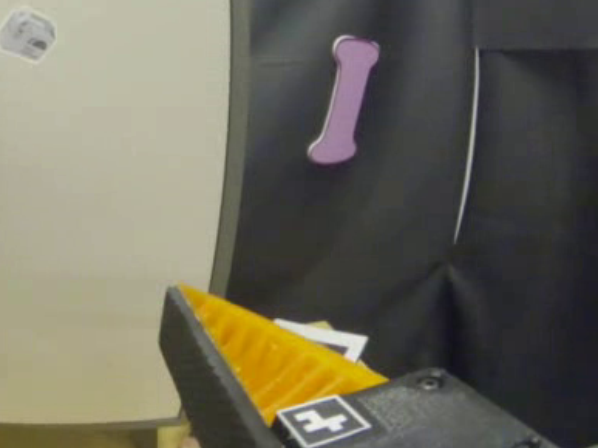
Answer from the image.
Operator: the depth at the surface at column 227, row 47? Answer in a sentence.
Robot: The surface at column 227, row 47 is at a depth of 33.3 cm.
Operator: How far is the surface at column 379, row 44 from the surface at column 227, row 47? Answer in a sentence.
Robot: As the crow flies, the surface at column 379, row 44 to the surface at column 227, row 47 is 71.4 cm.
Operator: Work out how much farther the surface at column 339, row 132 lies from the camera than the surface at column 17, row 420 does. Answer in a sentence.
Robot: Taking the surface at column 17, row 420 as the reference, the surface at column 339, row 132 is farther away by 63.7 cm.
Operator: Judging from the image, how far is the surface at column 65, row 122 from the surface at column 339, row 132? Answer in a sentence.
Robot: Between the surface at column 65, row 122 and the surface at column 339, row 132, the distance is 76.8 cm.
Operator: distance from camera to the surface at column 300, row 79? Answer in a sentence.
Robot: Relative to the camera, the surface at column 300, row 79 sits at a depth of 92.9 cm.
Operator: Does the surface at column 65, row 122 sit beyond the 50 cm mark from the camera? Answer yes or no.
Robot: No.
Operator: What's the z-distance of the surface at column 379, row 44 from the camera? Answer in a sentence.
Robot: From where the picture was taken, the surface at column 379, row 44 is about 96.1 cm away.
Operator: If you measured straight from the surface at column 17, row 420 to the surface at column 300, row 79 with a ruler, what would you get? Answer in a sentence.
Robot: Measured point to point, the surface at column 17, row 420 and the surface at column 300, row 79 are 79.9 cm apart.
